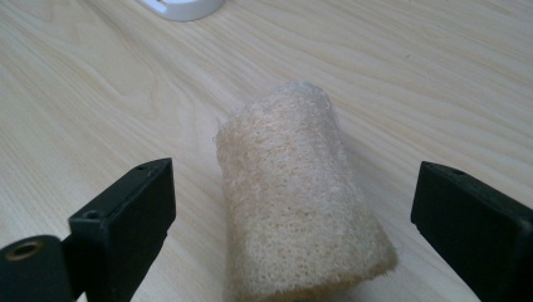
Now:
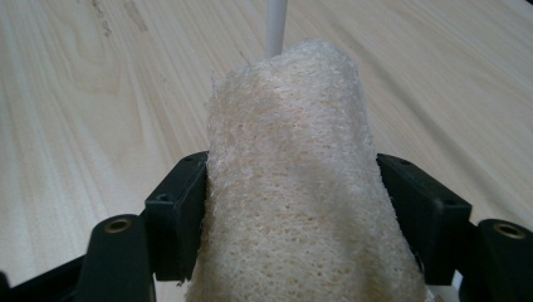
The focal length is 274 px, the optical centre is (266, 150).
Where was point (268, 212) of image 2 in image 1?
moved
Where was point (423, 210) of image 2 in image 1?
on the gripper
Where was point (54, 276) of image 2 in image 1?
on the gripper
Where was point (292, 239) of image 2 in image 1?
moved
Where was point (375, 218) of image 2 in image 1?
moved
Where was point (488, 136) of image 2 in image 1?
out of view
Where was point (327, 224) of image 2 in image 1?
moved
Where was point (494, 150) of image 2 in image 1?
out of view
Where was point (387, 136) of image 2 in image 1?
out of view
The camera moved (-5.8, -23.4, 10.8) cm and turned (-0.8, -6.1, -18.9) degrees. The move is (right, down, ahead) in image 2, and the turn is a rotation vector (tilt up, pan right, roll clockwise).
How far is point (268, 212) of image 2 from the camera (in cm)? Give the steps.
Match in image 1: it moved, so can't triangulate
Estimated depth ≈ 6.9 cm
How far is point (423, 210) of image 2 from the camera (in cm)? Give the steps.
Match in image 1: it moves with the camera, so can't triangulate
Estimated depth ≈ 7.1 cm
